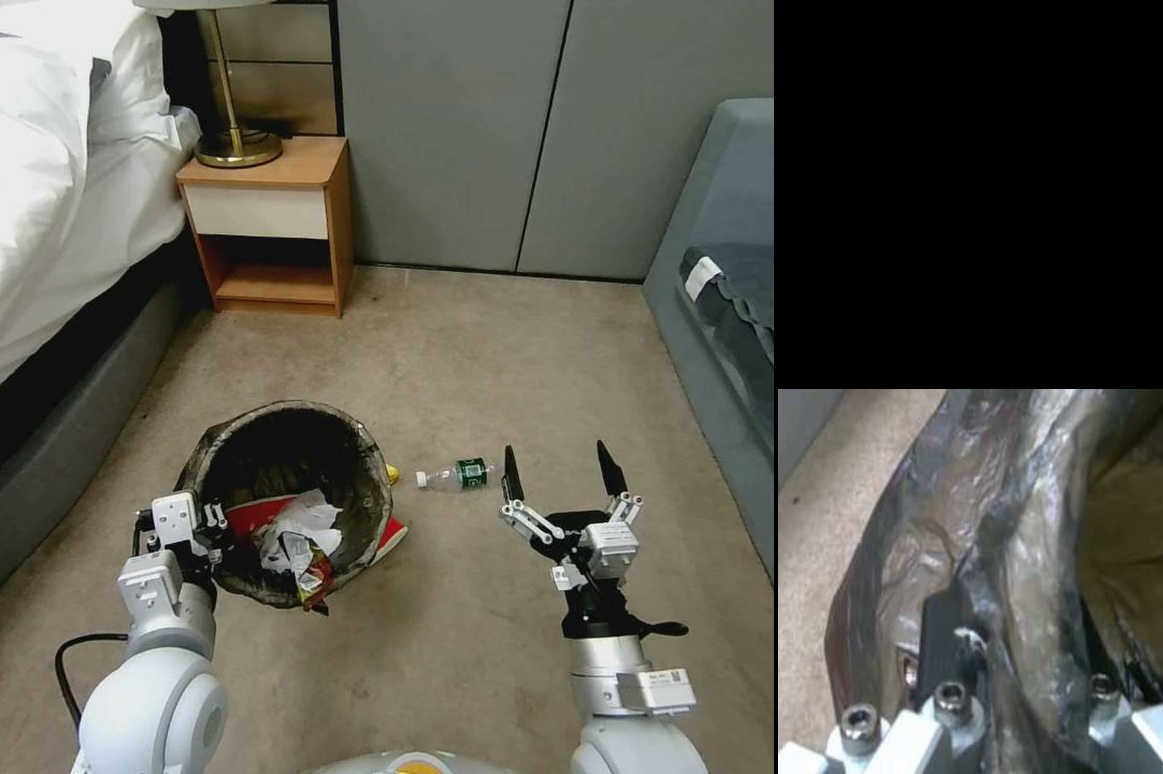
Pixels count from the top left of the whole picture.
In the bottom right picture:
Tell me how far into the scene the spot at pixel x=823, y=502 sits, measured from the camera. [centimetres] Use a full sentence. The distance from the camera to the spot at pixel x=823, y=502 is 68.4 centimetres.
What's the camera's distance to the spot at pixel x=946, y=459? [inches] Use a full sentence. The spot at pixel x=946, y=459 appears at a camera distance of 6.2 inches.
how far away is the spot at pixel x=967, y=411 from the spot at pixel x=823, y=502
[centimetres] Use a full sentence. The real-world distance between the spot at pixel x=823, y=502 and the spot at pixel x=967, y=411 is approximately 57.5 centimetres.
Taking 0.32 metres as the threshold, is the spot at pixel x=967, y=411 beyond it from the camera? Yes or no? no
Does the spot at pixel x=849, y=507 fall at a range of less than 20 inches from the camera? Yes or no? no
